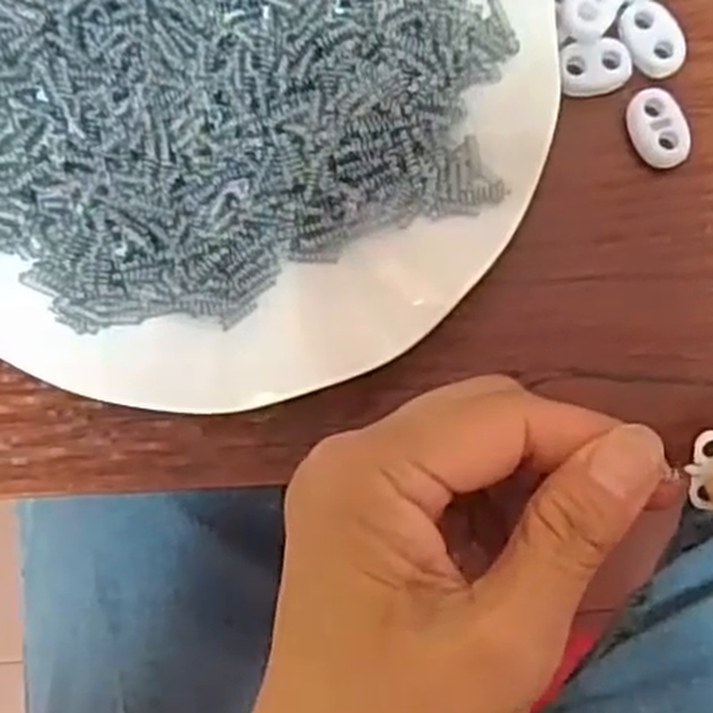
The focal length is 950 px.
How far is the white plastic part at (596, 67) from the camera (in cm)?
27.0
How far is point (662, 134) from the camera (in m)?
0.269
